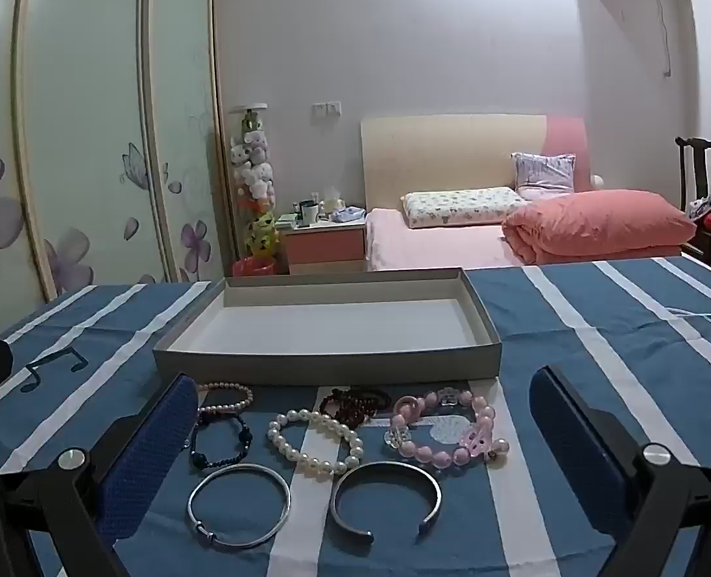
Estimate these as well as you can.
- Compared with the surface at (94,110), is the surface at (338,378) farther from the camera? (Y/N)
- N
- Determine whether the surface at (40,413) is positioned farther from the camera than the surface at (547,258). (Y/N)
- N
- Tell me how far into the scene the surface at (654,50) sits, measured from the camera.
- approx. 194 cm
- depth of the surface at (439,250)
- approx. 164 cm
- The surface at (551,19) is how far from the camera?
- approx. 195 cm
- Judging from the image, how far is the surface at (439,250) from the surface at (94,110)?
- approx. 148 cm
